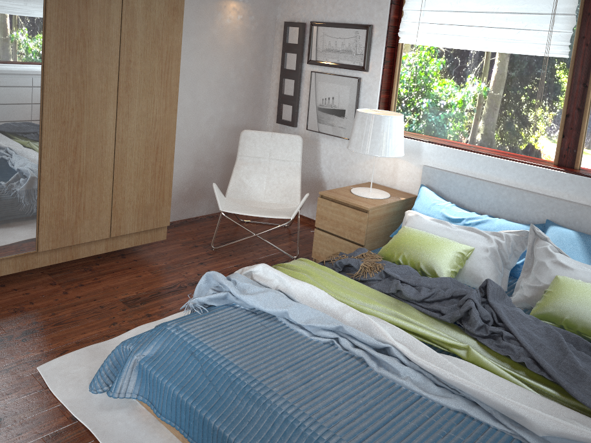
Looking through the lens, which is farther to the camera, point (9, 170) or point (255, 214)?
point (255, 214)

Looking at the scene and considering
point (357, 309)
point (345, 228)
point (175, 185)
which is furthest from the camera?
point (175, 185)

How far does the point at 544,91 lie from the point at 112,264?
299cm

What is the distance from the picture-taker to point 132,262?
150 inches

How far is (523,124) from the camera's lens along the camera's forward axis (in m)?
3.66

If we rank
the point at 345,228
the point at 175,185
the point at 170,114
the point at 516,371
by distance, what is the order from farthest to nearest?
the point at 175,185, the point at 345,228, the point at 170,114, the point at 516,371

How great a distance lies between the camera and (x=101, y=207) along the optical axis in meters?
3.43

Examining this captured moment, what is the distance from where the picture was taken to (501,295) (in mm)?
2688

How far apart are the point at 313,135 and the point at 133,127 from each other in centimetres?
175

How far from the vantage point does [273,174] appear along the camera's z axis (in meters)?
4.45

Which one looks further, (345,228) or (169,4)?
(345,228)

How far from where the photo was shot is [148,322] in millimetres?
3096

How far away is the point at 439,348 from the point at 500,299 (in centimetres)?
40

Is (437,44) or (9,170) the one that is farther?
(437,44)

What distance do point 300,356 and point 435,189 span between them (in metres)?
2.04

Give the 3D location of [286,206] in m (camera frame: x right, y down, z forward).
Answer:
(-0.07, -0.12, 4.34)

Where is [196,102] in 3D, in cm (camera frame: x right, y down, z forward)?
(-80, -95, 443)

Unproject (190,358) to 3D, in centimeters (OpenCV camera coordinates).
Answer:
(-41, 53, 232)

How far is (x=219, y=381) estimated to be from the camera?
221 centimetres

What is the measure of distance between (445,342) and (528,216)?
4.96 ft

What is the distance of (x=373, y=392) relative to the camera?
2.19 metres

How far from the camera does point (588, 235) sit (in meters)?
3.28

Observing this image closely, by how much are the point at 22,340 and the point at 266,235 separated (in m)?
2.09
